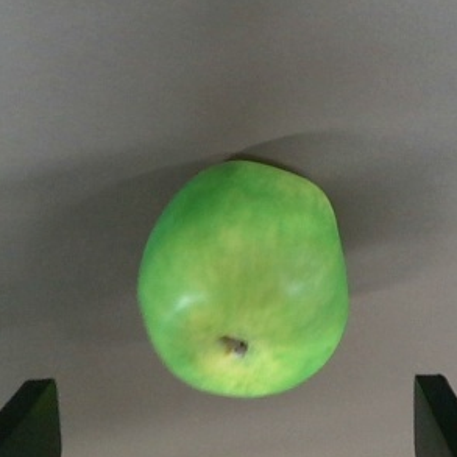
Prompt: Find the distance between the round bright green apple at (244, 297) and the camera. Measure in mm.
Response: 198mm

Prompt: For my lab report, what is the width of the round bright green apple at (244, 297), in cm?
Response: 7.3cm

